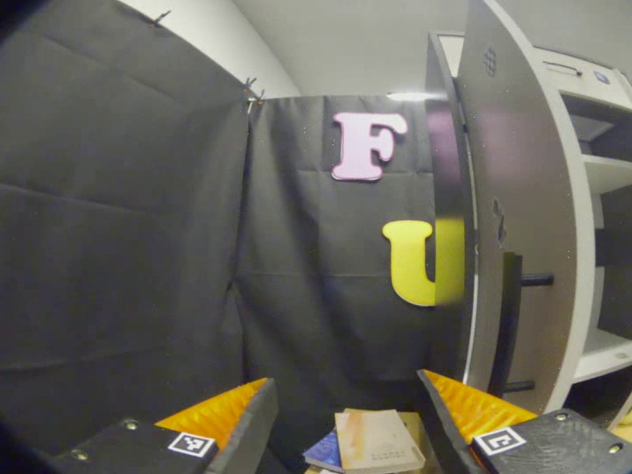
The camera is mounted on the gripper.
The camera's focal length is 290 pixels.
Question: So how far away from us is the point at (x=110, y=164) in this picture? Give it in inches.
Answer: 22.0in

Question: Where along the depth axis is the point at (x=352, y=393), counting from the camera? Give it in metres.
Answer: 0.893m

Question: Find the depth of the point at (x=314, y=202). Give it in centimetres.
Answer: 100.3cm

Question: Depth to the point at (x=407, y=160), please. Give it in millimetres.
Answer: 1025mm

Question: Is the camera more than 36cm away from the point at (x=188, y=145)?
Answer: yes

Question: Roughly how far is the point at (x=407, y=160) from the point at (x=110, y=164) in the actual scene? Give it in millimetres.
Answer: 1005mm

